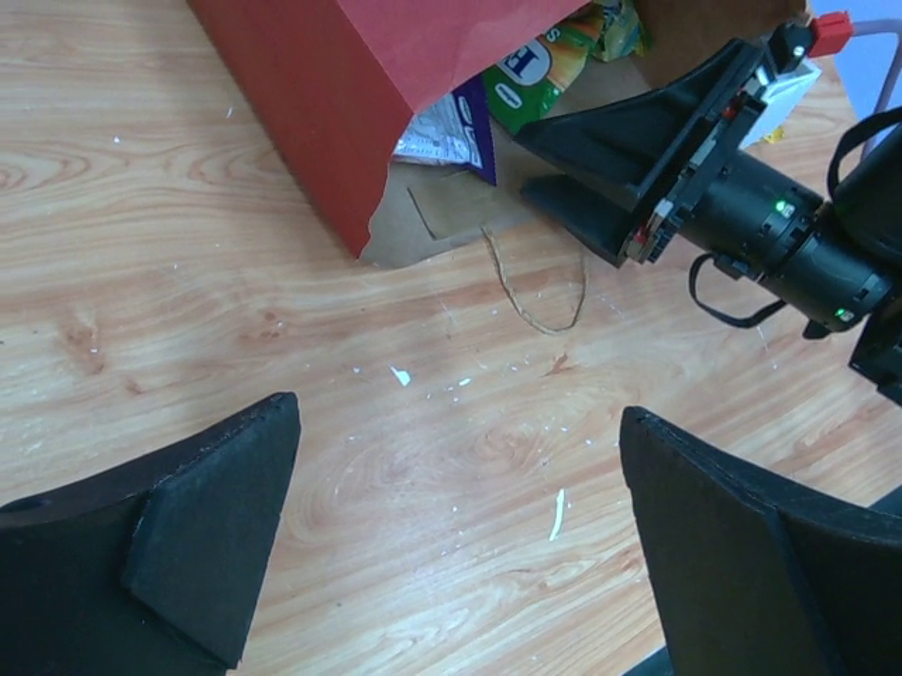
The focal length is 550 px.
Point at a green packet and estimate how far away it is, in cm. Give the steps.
Location: (527, 80)
Opposite edges: (490, 109), (601, 36)
Size in the image = √((601 − 490)² + (109 − 36)²) = 133 px
Physical size ≈ 9.9 cm
Depth = focal length × physical size / size in the image = 550 × 9.9 / 133 = 40.9 cm
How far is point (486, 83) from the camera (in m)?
0.408
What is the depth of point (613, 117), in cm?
29.6
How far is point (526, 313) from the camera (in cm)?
38.7
